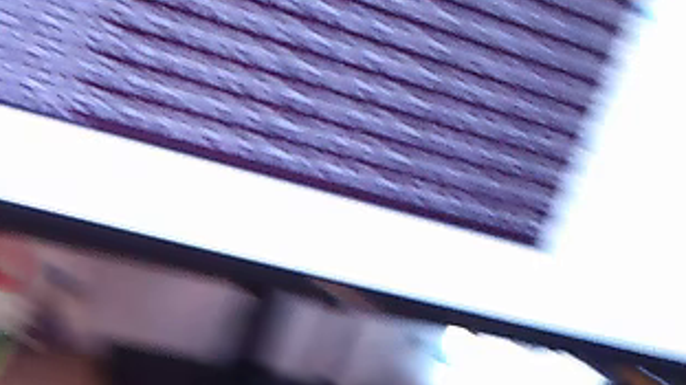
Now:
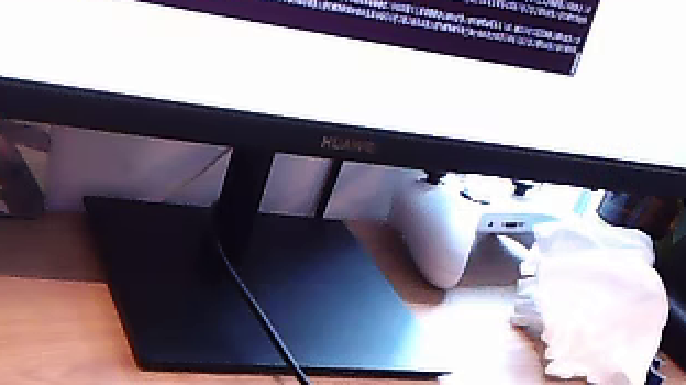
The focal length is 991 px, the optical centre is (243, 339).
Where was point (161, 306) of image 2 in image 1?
out of view
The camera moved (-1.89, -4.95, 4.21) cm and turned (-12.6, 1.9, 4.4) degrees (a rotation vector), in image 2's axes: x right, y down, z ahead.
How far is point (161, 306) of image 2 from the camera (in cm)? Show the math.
Match in image 1: out of view, so can't triangulate
Depth by eye ≈ 54.3 cm
